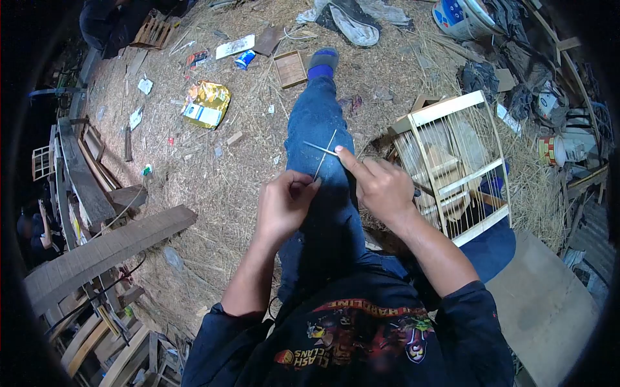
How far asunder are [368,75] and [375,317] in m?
0.839

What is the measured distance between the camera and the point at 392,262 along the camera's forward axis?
0.505 meters

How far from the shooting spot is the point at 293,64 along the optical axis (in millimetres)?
706

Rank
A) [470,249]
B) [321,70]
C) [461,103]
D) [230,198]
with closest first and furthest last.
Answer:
[461,103], [470,249], [321,70], [230,198]

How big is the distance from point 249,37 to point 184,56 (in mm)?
471

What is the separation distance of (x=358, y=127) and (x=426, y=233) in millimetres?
582

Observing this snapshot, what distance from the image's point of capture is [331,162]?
1.116ft

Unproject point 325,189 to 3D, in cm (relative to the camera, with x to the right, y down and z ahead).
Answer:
(1.4, -1.6, 35.5)

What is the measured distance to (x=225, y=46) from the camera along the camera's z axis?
70.0 cm

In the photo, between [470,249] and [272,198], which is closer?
[272,198]

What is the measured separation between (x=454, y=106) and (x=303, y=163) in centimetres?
32.7

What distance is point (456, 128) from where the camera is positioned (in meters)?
0.509

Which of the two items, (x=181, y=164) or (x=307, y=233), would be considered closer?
(x=307, y=233)

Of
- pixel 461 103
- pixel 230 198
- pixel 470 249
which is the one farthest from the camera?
pixel 230 198

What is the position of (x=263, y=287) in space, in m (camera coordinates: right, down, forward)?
(-0.101, 0.166, 0.336)

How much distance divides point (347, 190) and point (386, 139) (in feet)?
1.463

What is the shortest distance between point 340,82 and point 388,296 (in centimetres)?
78.1

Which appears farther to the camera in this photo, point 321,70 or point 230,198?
point 230,198

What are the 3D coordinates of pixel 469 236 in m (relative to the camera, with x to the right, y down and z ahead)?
(0.346, 0.085, 0.351)

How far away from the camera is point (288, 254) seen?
1.470 ft

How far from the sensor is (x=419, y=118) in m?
0.317

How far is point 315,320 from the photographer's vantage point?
10.52 inches

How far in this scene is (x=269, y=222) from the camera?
293mm
